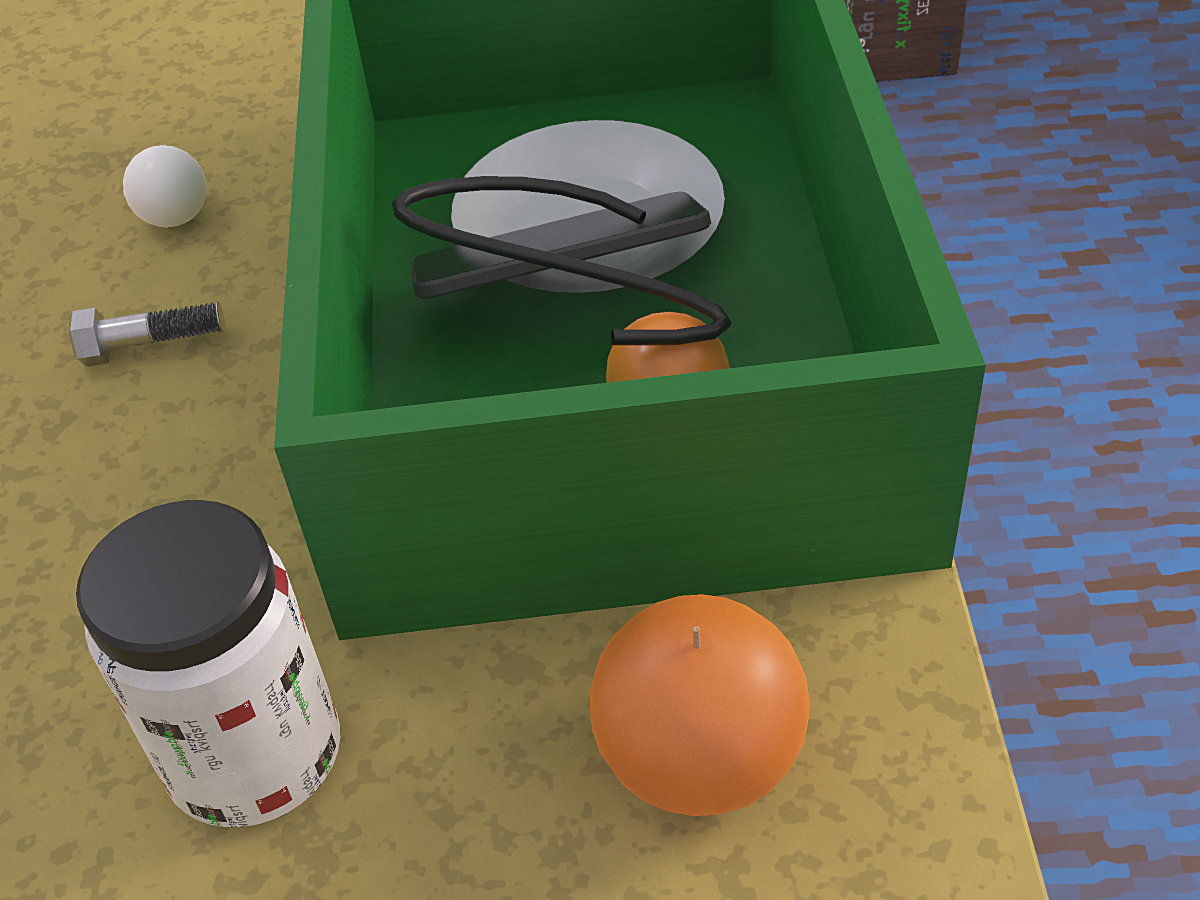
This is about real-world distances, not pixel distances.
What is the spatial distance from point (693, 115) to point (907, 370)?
35.7cm

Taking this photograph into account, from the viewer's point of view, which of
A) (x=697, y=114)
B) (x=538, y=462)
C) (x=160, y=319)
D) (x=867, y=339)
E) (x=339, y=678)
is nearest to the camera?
(x=538, y=462)

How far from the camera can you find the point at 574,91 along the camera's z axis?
0.88m

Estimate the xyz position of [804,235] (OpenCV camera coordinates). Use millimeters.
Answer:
(106, -112, 784)

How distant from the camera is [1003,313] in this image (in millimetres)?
1803

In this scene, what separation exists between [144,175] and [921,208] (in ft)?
1.37

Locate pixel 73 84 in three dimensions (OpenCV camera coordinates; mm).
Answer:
(-326, -226, 932)

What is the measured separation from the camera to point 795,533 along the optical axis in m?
0.61

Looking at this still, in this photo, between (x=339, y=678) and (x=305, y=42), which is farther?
(x=305, y=42)

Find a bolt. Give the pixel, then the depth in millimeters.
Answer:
[137,329], 747 millimeters

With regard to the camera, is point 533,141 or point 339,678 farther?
point 533,141

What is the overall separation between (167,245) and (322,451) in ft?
1.06

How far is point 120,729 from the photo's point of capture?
610 millimetres

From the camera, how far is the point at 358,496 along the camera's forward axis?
1.862 ft

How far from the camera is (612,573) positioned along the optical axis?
617mm

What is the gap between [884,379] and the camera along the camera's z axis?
1.799 ft

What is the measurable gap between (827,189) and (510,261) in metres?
0.17

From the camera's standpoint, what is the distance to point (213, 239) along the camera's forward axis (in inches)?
32.26
